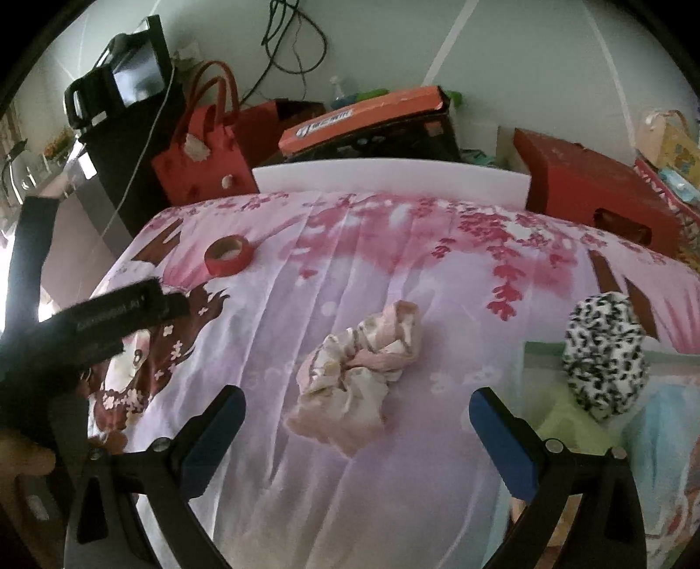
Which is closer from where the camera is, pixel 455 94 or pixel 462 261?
pixel 462 261

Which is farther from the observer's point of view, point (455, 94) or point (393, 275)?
point (455, 94)

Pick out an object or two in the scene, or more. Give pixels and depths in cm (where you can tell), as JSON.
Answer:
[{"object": "red box", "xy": [600, 188]}, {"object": "red felt bag", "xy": [204, 162], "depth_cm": 39.8}, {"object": "orange box", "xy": [368, 118], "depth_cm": 26.6}, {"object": "pink printed bedspread", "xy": [394, 245], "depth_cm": 24.2}, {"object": "red tape roll", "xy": [229, 255], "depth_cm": 27.4}, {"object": "white board", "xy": [390, 184], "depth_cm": 31.8}]

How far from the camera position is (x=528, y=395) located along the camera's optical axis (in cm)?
13.6

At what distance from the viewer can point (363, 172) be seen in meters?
0.32

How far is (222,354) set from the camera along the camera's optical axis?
190mm

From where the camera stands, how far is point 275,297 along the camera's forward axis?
22.1 centimetres

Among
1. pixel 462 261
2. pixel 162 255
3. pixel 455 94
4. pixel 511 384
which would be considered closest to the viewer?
pixel 511 384

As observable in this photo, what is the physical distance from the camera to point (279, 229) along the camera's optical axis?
28.9cm

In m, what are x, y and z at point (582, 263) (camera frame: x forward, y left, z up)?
(0.196, -0.230, 0.046)

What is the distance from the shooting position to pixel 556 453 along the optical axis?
5.6cm

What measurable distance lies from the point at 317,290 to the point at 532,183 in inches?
14.99

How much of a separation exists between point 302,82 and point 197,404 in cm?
66.9

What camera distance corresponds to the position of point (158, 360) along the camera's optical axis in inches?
7.67

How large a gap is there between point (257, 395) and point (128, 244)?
2.018ft

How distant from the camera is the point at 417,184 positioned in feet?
1.00

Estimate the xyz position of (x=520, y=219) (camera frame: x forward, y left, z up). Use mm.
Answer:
(249, -186, 101)

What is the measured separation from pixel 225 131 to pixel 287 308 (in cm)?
35.6
